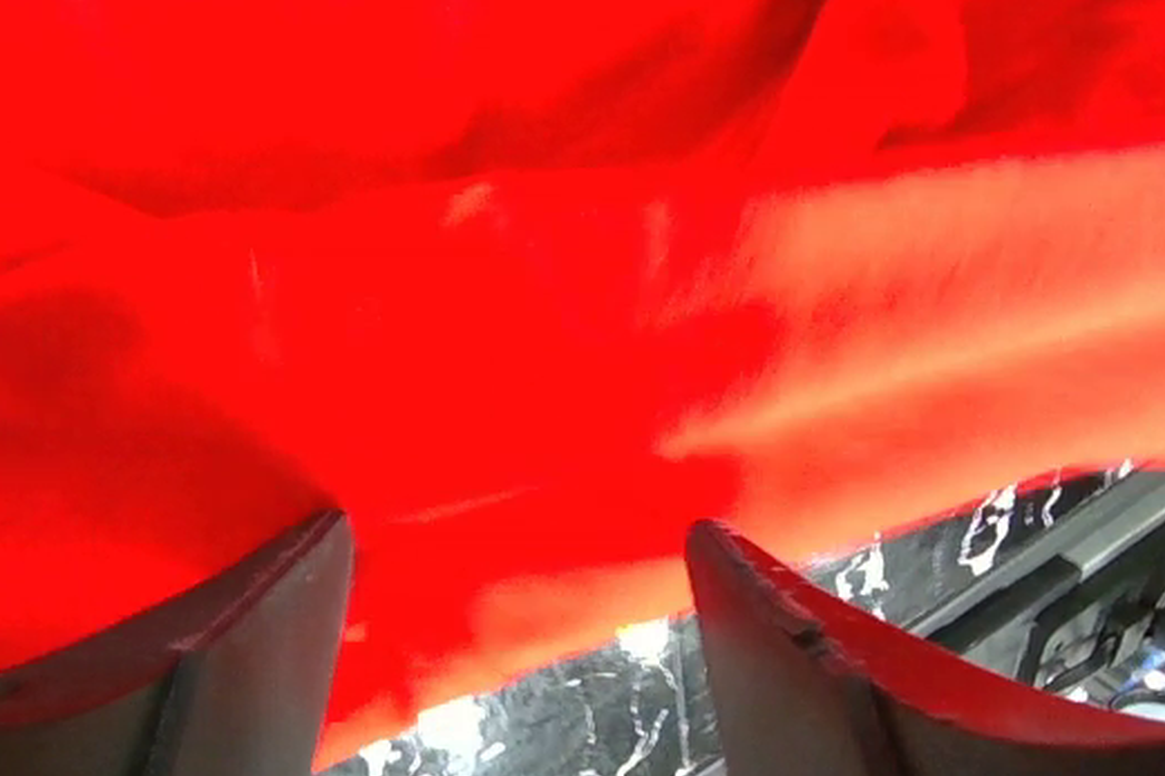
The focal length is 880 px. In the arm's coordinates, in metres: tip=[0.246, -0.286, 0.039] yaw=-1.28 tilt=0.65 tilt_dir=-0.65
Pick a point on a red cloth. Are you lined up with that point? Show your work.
Red cloth: at (533, 222)
Where the gripper would land if lowered straight down: (497, 519)
Error right in the image ≈ 0.005 m
Error up in the image ≈ 0.053 m
Image right, in the arm's axes = (cos(yaw), sin(yaw)) = (cos(-1.28), sin(-1.28)) = (0.287, -0.958)
Image up, in the arm's axes = (-sin(yaw), cos(yaw)) = (0.958, 0.287)
Move = error right × image right + error up × image up = 0.005 × (0.287, -0.958) + 0.053 × (0.958, 0.287) = (0.052, 0.010) m
Goal = tip + move = (0.246, -0.286) + (0.052, 0.010) = (0.298, -0.276) m
Distance to move = √(0.052² + 0.010²) = 0.053 m
Lined up (within 0.02 m)? 0.053 ≥ 0.02, so no
